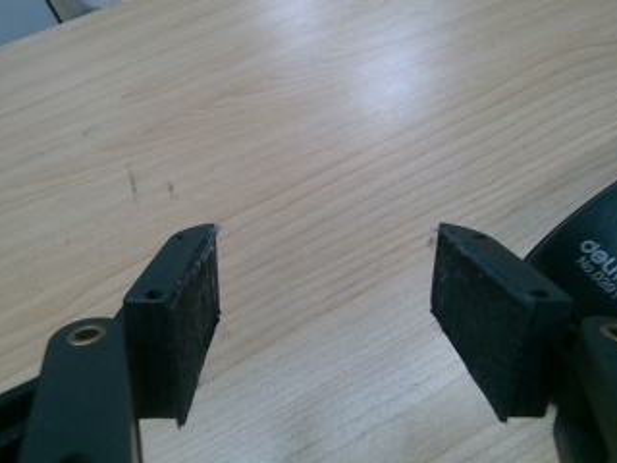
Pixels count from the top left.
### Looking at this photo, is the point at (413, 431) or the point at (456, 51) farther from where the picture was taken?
the point at (456, 51)

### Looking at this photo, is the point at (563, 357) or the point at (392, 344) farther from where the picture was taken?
the point at (392, 344)

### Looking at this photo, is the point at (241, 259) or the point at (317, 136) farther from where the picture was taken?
the point at (317, 136)

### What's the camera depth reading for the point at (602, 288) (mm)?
approx. 124 mm

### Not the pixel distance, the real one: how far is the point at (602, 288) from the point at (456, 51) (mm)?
approx. 213 mm

